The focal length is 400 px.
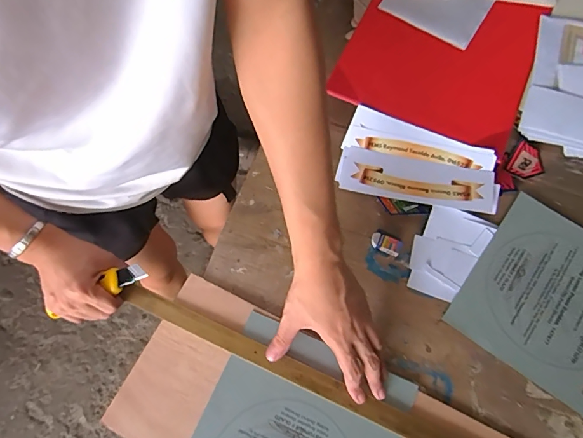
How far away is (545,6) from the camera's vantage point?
65.6 centimetres

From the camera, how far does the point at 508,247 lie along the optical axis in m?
0.53

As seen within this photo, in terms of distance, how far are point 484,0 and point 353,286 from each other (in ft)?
1.67

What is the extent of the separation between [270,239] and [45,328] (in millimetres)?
1075

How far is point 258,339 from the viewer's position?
1.564 ft

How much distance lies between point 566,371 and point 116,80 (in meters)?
0.57

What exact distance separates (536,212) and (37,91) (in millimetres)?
574

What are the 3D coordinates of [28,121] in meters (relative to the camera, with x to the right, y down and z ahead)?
(-0.207, -0.076, 0.317)

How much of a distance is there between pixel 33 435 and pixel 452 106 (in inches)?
52.99

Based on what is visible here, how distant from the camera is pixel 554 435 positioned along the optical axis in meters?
0.44

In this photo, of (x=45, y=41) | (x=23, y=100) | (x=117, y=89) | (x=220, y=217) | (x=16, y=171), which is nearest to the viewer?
(x=45, y=41)

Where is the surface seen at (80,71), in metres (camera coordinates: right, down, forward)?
(-0.154, -0.107, 0.297)

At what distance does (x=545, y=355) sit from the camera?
478 mm

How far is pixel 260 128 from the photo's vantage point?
38.9 cm

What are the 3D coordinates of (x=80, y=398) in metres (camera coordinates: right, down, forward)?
(-0.620, 0.528, 1.148)

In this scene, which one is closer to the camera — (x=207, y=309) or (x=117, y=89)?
(x=117, y=89)

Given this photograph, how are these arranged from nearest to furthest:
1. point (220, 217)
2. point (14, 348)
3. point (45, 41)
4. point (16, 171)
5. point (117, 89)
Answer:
1. point (45, 41)
2. point (117, 89)
3. point (16, 171)
4. point (220, 217)
5. point (14, 348)

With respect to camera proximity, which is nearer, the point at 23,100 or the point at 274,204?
the point at 23,100

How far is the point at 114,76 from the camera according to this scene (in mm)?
332

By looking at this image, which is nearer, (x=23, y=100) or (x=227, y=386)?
(x=23, y=100)

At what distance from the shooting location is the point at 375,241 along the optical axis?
53.0cm

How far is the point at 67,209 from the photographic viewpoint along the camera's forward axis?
1.708 ft

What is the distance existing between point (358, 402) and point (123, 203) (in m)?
0.38
